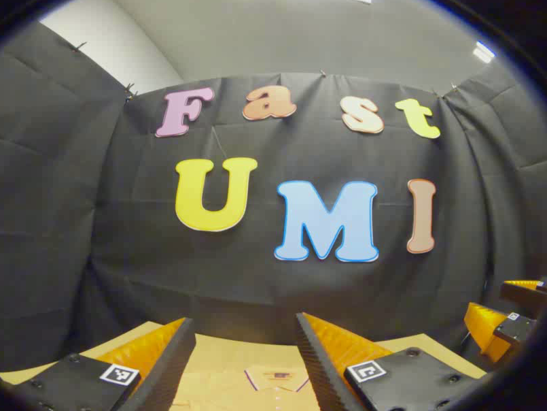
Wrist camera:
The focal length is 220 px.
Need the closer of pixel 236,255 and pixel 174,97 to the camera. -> pixel 236,255
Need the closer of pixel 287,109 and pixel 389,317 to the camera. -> pixel 389,317
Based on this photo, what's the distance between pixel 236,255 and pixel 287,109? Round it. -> ~68 centimetres
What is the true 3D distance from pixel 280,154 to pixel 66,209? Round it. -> ~102 centimetres
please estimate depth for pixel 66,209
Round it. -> ~67 centimetres
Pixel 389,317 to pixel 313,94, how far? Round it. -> ~104 centimetres
